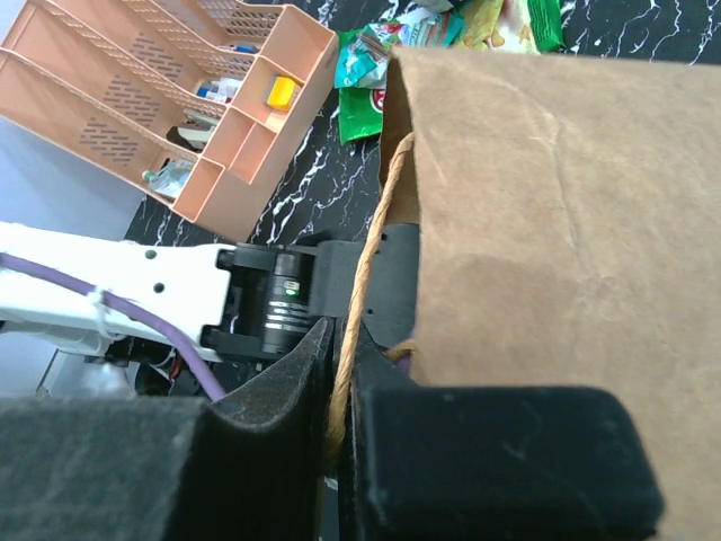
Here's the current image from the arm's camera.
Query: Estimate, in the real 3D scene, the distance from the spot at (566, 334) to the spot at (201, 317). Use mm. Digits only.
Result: 186
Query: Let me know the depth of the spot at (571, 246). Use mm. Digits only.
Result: 148
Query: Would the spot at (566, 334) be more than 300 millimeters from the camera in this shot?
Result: No.
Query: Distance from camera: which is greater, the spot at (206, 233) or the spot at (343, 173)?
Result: spot at (206, 233)
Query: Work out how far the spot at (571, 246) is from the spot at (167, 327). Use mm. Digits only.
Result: 200
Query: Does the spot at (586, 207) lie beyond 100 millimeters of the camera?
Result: Yes.
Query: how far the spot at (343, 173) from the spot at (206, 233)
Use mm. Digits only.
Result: 251
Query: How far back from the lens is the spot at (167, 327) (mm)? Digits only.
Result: 238
